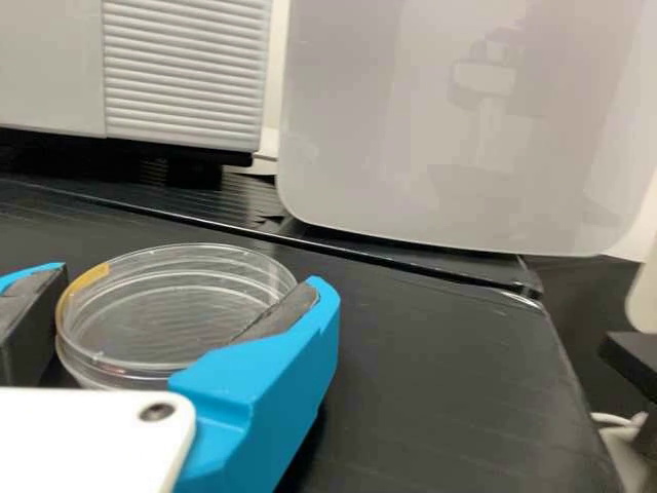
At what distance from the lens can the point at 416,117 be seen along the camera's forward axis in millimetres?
216

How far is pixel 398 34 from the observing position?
0.20 meters

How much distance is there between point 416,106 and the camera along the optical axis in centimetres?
21.4
